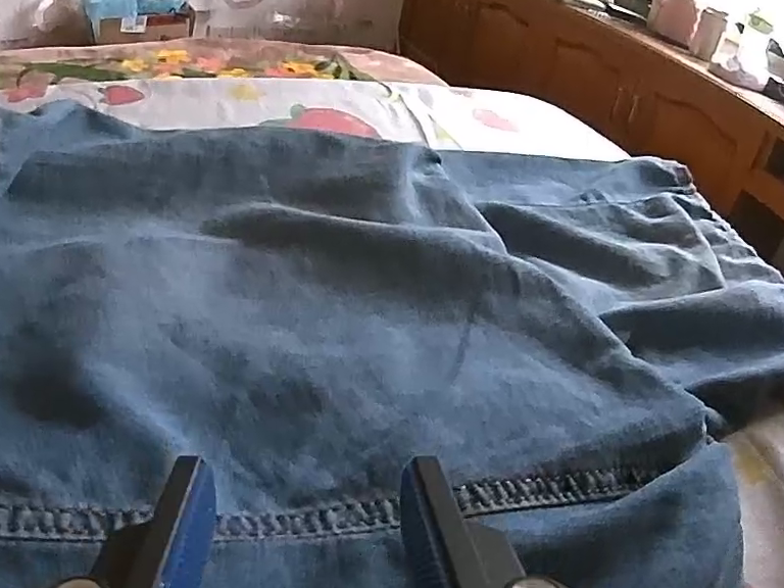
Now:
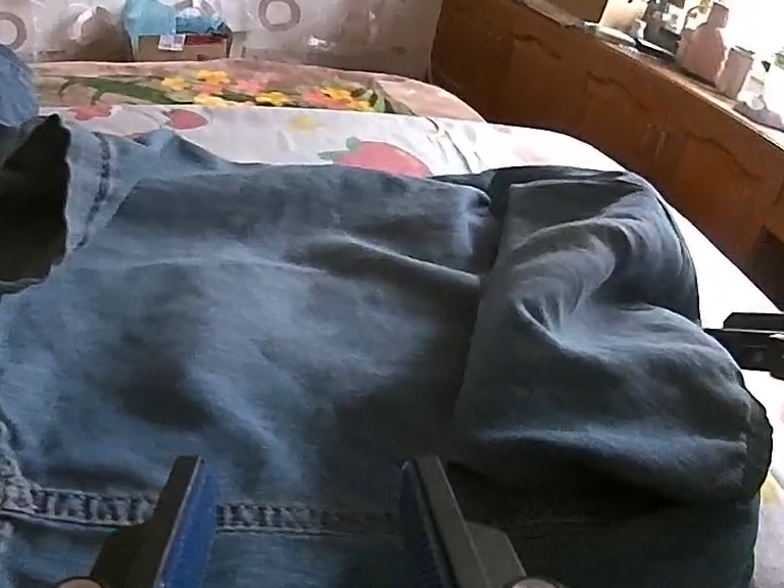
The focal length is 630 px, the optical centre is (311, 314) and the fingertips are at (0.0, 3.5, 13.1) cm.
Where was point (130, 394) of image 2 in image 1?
[21, 389]
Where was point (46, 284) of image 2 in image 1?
out of view
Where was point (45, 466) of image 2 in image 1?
out of view
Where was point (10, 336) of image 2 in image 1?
out of view
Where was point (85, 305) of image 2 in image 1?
out of view
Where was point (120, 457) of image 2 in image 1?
[4, 460]
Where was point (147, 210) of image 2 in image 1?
[49, 187]
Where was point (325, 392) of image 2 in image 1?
[239, 379]
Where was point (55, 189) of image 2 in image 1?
out of view
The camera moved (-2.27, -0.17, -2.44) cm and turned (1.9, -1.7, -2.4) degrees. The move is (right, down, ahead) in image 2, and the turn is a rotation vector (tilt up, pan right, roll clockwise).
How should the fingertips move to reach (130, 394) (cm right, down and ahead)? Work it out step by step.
Same point in image 1: (21, 389)
Lens distortion: too large to triangulate
Depth by eye ≈ 19.7 cm
Right of the camera ≈ -5.9 cm
Down from the camera ≈ 2.6 cm
Offset = (right, down, depth) − fingertips = (-5.9, 2.6, 19.7) − (0.0, 3.5, 13.1) = (-5.9, -0.9, 6.6) cm
Between the fingers? no
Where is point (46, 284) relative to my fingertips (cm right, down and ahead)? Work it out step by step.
Same point in image 1: out of view, so can't triangulate
Depth by eye ≈ 21.5 cm
Right of the camera ≈ -9.7 cm
Down from the camera ≈ -1.1 cm
Offset = (right, down, depth) − fingertips = (-9.7, -1.1, 21.5) − (0.0, 3.5, 13.1) = (-9.7, -4.6, 8.4) cm
Between the fingers? no
